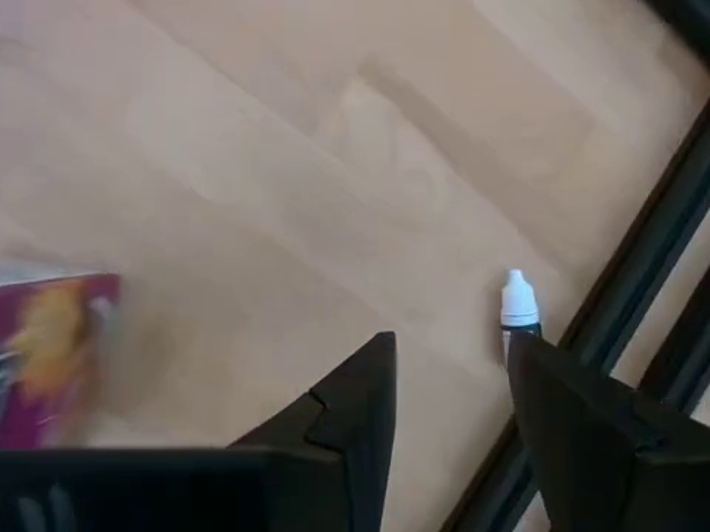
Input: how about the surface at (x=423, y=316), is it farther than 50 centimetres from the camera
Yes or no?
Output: No.
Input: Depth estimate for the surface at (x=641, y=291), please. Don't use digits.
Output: Twenty-two centimetres.
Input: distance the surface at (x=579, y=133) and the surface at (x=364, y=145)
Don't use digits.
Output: Eleven centimetres.
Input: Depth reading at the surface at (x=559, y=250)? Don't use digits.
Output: Twenty-three centimetres.
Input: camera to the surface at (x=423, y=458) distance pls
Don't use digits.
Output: Twenty-three centimetres.
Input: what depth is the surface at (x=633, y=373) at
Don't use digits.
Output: Twenty-four centimetres.
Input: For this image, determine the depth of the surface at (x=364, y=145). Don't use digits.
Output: Twenty-one centimetres.
